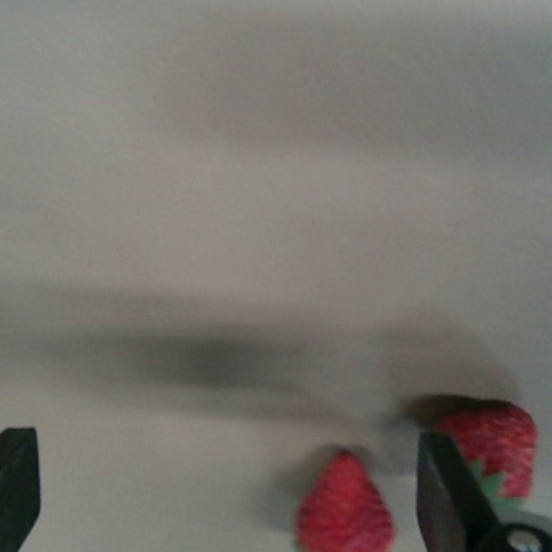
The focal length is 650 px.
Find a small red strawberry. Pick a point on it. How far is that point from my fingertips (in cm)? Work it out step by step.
Where the fingertips would meet: at (235, 446), depth ≈ 16.4 cm
Small red strawberry: at (346, 532), depth ≈ 19.4 cm
Ahead = object depth - fingertip depth = 19.4 - 16.4 = 3.0 cm
Right of the fingertips ≈ 3.1 cm
Down from the fingertips ≈ 3.7 cm
Distance = √(ahead² + right² + down²) = √(3.0² + 3.1² + 3.7²) = 5.7 cm
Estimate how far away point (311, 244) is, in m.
0.181
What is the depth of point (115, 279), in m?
0.184
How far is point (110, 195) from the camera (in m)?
0.175
